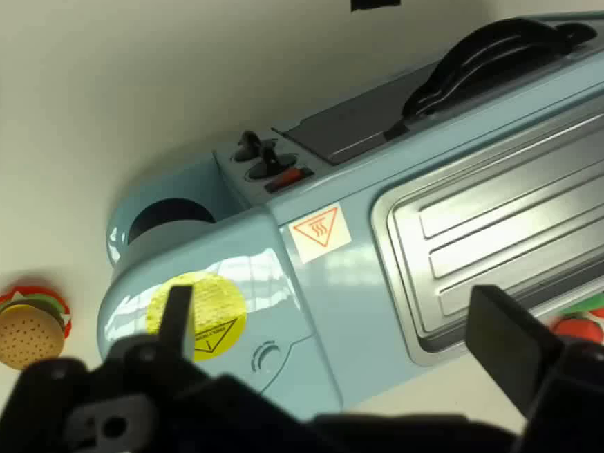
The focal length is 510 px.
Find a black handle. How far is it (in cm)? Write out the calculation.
Pixel: (497, 56)
Edges: (477, 29), (503, 84)
Size in pixels = √((503 - 477)² + (84 - 29)²) = 61 px
Real size ≈ 3.9 cm
Depth = focal length × real size / size in pixels = 510 × 3.9 / 61 = 32.6 cm
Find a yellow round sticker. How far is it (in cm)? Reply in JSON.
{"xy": [220, 312], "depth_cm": 32.4}
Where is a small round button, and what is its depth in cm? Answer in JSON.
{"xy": [271, 360], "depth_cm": 34.4}
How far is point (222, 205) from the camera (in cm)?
44.8
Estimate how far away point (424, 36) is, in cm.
49.6
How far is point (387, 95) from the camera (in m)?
0.432
